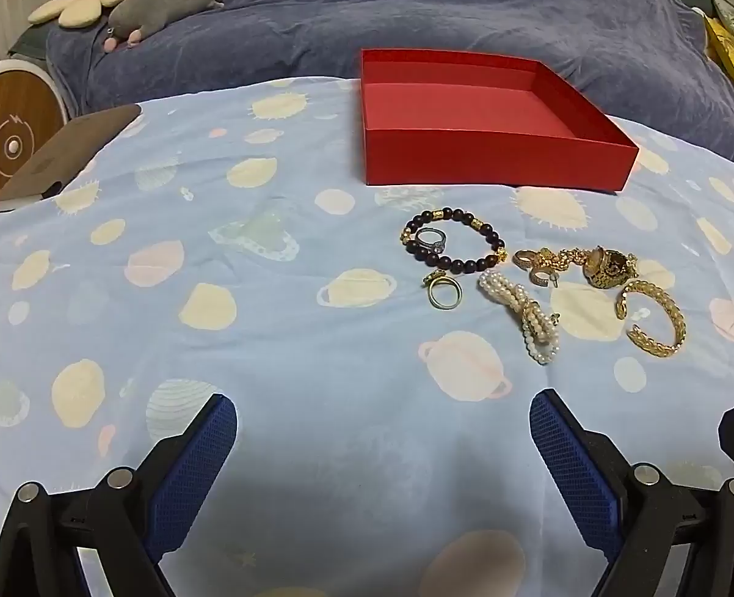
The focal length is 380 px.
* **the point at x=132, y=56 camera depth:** 0.756 m
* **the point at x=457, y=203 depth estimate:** 0.273 m
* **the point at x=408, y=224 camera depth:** 0.254 m
